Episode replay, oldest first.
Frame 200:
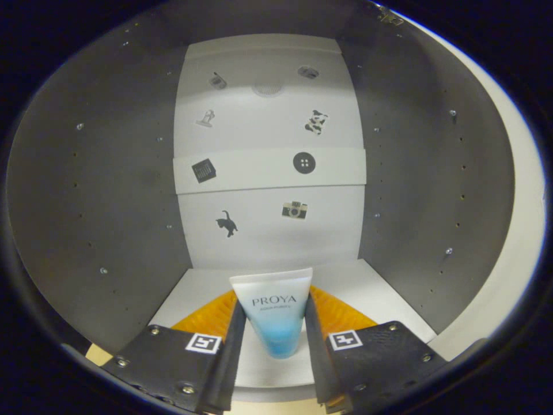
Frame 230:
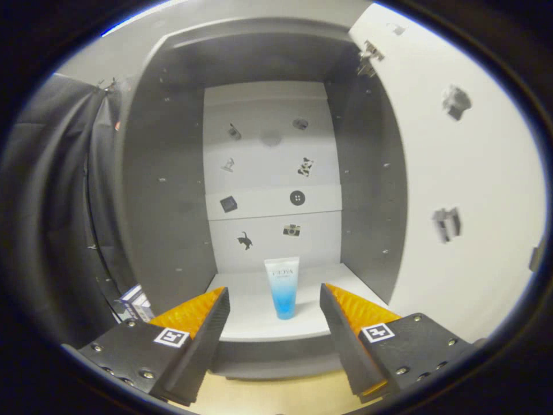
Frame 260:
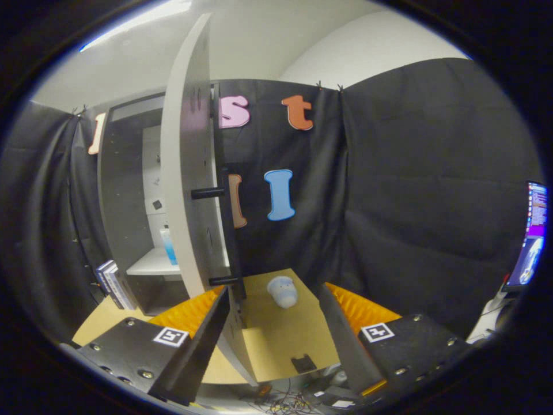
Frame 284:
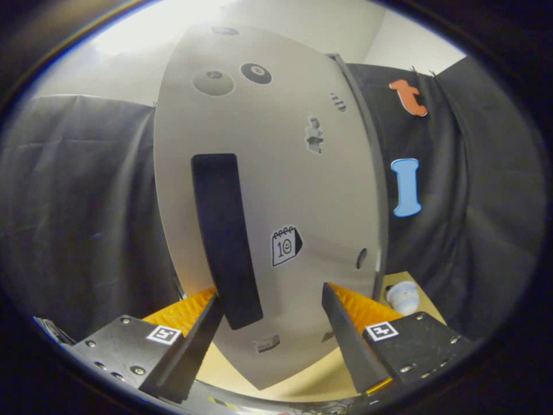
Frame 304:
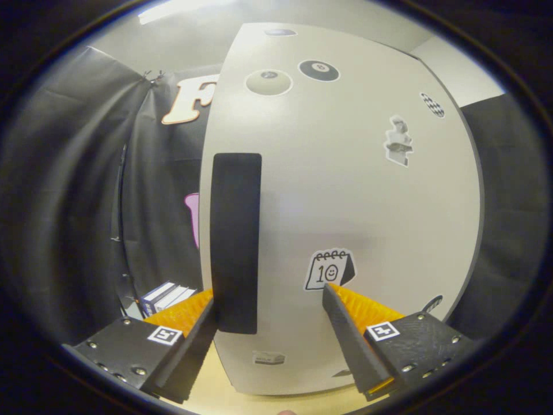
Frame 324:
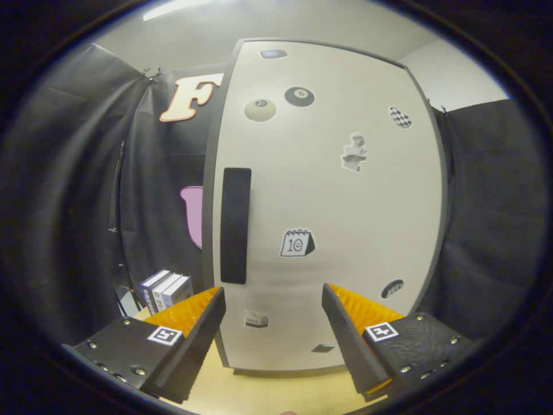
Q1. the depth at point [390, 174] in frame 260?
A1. about 85.6 cm

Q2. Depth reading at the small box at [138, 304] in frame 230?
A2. about 35.7 cm

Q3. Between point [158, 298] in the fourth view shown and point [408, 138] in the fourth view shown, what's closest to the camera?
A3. point [408, 138] in the fourth view shown

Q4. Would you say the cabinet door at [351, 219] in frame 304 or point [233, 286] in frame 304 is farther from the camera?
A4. the cabinet door at [351, 219] in frame 304

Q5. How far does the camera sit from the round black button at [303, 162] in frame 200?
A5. about 29.7 cm

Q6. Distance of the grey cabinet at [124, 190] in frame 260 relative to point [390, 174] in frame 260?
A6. about 119.3 cm

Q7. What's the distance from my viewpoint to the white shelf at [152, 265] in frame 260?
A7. about 49.7 cm

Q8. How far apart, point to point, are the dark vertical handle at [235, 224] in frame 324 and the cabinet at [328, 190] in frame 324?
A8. about 11.5 cm

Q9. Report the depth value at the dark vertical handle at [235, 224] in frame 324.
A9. about 20.9 cm

